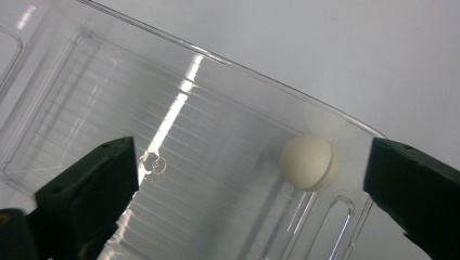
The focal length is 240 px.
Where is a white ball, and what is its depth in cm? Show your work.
Location: (308, 161)
Opposite edges: (281, 162), (339, 162)
Apparent span = 339 - 281 = 58 px
Actual span ~ 3.7 cm
Depth = focal length * actual span / apparent span = 240 * 3.7 / 58 = 15.3 cm
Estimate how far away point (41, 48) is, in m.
0.226
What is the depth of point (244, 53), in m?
0.209
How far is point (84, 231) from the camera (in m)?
0.058
